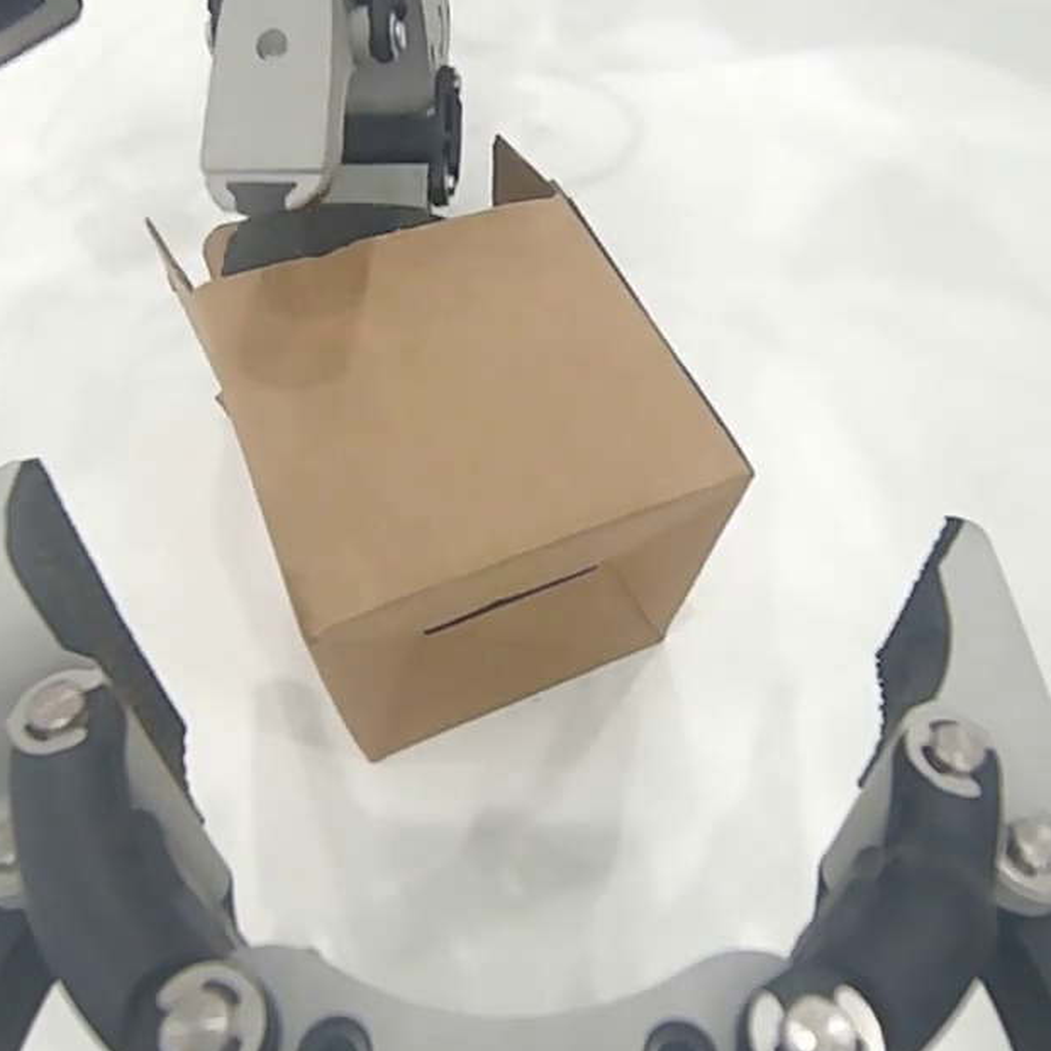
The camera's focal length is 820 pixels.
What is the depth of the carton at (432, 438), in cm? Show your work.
Physical size ~ 8.3 cm
Edge pixels: (261, 510), (665, 342)
Size in the image = sqrt((665 - 261)**2 + (510 - 342)**2) = 438 px
Distance = focal length * physical size / size in the image = 820 * 8.3 / 438 = 15.5 cm
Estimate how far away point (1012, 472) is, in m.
0.244
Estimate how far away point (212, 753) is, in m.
0.189
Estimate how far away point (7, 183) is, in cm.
29.3
